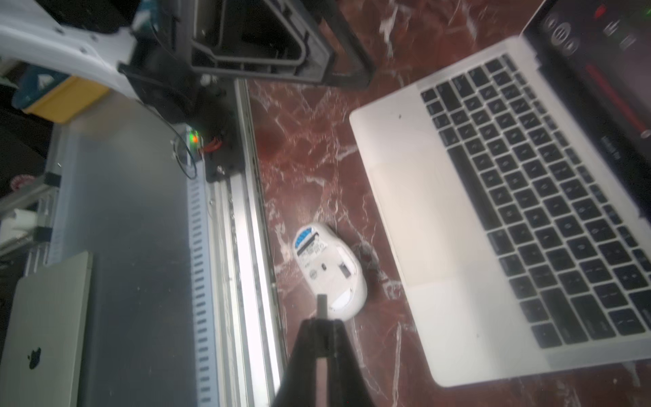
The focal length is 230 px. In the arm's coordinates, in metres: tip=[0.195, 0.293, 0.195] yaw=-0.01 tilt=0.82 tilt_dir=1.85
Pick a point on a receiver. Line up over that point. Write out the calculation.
Receiver: pixel (321, 303)
Where the gripper would land: (364, 301)
Error right in the picture ≈ -0.001 m
Error up in the picture ≈ 0.009 m
Picture right, in the arm's axes = (cos(yaw), sin(yaw)) = (cos(-0.01), sin(-0.01)) = (1.000, -0.010)
Picture up, in the arm's axes = (-sin(yaw), cos(yaw)) = (0.010, 1.000)
Move = error right × picture right + error up × picture up = -0.001 × (1.000, -0.010) + 0.009 × (0.010, 1.000) = (-0.001, 0.009) m
Goal = tip + move = (0.195, 0.293) + (-0.001, 0.009) = (0.194, 0.302) m
Distance to move = √((-0.001)² + 0.009²) = 0.009 m
Lined up before the move (within 0.02 m)? 0.009 < 0.02, so yes
